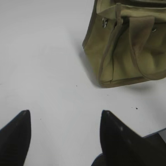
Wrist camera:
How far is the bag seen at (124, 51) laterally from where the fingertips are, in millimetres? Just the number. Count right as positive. 125
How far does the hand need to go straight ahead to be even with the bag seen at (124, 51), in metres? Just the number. 0.250
